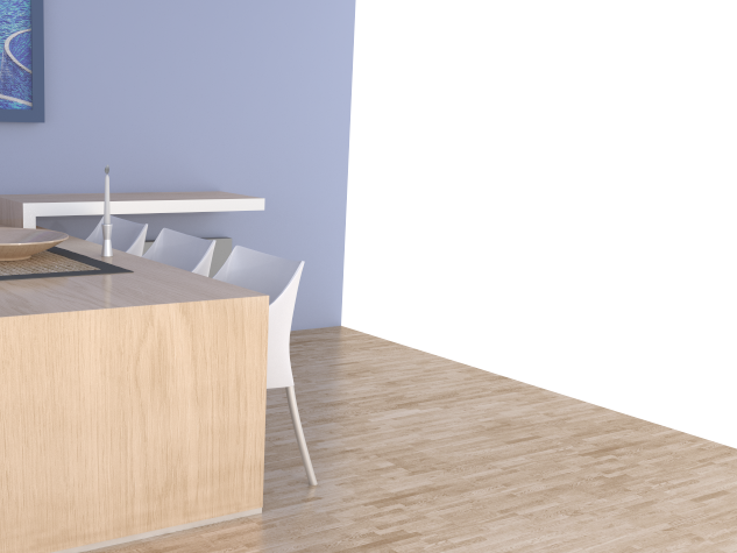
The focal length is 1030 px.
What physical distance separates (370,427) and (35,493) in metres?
1.77

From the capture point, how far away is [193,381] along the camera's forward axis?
3078 mm

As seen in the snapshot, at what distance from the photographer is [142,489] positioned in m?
3.02

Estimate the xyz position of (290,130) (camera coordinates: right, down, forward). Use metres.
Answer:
(-0.45, -0.84, 5.95)

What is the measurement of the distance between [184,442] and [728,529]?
178cm

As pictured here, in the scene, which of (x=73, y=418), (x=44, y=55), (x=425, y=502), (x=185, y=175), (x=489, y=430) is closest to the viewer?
(x=73, y=418)

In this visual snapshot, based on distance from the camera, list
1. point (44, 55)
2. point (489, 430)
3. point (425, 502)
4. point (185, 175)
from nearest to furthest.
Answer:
point (425, 502) → point (489, 430) → point (44, 55) → point (185, 175)

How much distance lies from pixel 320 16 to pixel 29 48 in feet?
5.83

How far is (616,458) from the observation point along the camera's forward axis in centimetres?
410

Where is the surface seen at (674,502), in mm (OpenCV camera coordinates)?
(1055, 783, 3650)

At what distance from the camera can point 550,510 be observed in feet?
11.5

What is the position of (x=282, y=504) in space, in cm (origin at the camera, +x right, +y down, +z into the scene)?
(-29, 76, 339)

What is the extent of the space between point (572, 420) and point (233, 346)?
1981 mm

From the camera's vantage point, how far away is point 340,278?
20.8ft

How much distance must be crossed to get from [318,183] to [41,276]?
295 cm

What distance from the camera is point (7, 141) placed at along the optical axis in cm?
494

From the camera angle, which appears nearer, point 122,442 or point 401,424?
point 122,442

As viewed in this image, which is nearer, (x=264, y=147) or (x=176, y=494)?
(x=176, y=494)

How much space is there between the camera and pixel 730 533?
134 inches

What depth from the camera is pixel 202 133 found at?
5.60 meters

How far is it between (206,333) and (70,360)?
0.44 m

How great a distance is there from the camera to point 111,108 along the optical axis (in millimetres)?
5248

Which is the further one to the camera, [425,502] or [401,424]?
[401,424]
